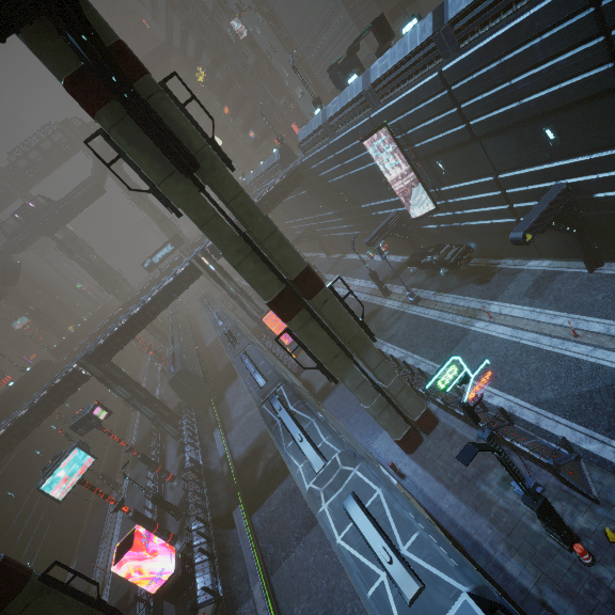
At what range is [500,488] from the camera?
13.2m

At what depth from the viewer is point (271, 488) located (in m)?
22.4

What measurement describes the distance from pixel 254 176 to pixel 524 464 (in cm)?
4379

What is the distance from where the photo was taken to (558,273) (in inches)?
734

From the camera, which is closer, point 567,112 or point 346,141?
point 567,112

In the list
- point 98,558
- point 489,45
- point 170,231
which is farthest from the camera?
point 170,231

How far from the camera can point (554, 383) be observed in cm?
1469

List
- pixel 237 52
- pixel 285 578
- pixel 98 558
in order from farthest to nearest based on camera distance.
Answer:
pixel 237 52 → pixel 98 558 → pixel 285 578

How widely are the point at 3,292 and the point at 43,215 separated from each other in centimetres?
1543

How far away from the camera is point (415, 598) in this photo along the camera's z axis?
850 cm

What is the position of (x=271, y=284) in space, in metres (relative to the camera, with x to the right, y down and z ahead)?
(-1.34, -0.86, 12.51)

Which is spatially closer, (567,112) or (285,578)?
(567,112)

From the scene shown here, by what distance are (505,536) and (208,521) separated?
57.1 ft

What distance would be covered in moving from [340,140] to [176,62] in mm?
67478

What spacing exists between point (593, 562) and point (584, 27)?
1644 centimetres

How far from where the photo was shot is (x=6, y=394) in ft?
130

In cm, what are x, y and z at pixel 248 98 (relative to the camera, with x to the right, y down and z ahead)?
(-959, -3356, 5314)

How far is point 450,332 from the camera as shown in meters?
20.7

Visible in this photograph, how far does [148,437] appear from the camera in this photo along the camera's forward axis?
39.2 m

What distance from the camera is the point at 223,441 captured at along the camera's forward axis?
29826 millimetres

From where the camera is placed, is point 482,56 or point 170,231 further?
point 170,231

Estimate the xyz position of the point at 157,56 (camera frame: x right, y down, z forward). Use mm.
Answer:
(-25347, -42420, 54897)

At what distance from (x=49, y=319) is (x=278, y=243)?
77986mm
